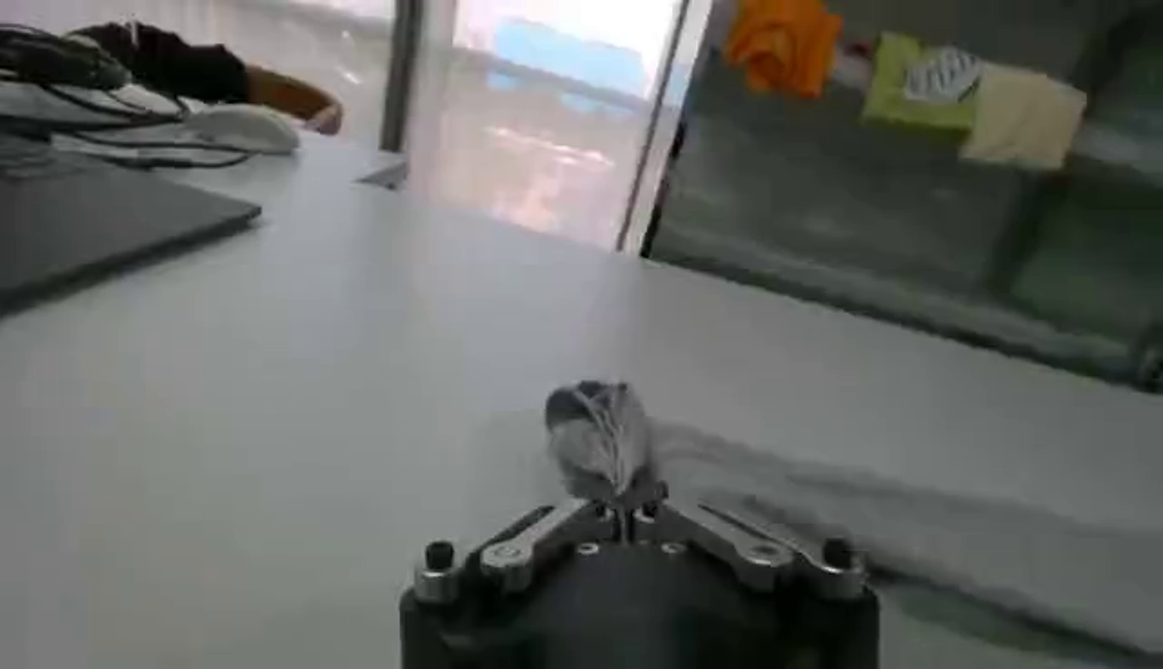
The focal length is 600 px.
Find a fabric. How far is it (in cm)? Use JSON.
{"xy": [782, 42], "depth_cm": 100.1}
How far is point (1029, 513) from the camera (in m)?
0.316
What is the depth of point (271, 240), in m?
0.401
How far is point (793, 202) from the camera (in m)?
1.484
